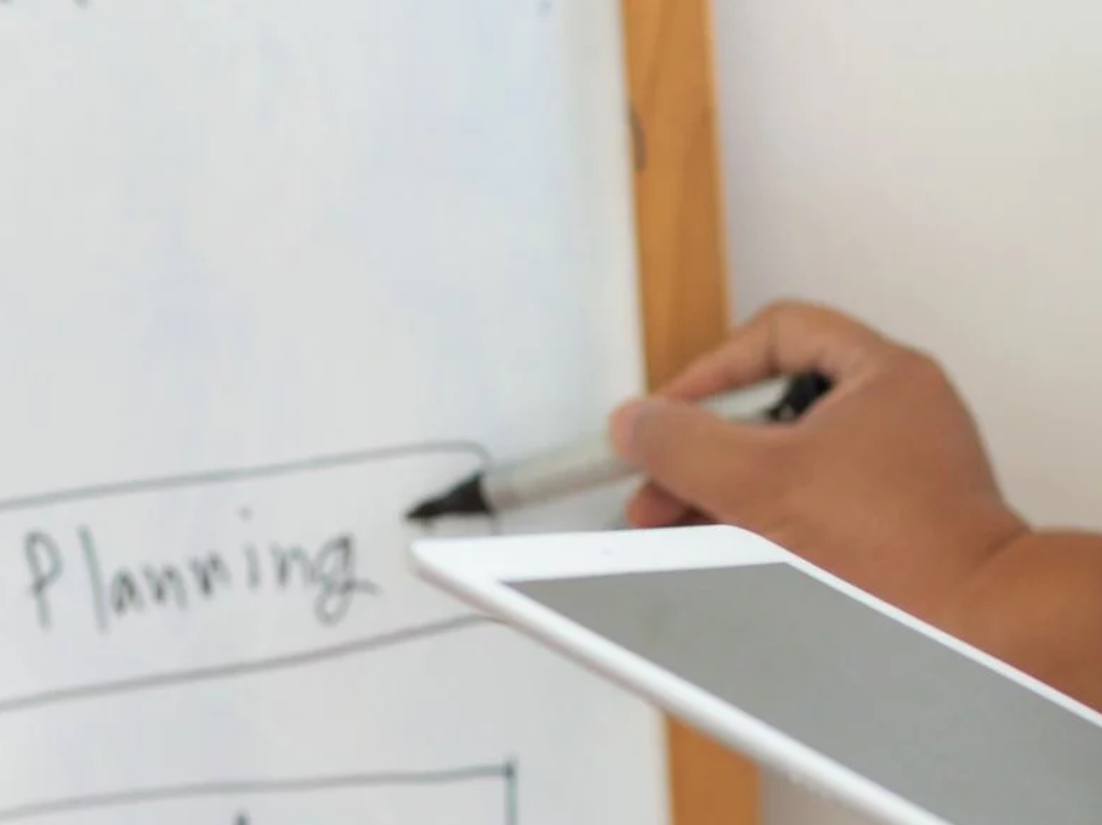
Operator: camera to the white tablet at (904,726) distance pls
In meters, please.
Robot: 0.62 m
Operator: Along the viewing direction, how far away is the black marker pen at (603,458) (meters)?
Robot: 0.87 m
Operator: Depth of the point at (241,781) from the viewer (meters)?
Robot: 0.91 m
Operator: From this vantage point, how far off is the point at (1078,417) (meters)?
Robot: 0.95 m
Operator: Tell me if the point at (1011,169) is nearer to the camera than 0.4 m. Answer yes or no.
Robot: no
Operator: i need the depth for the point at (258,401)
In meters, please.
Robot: 0.89 m
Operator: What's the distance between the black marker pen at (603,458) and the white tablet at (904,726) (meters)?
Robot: 0.27 m
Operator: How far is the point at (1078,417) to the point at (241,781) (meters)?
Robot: 0.30 m
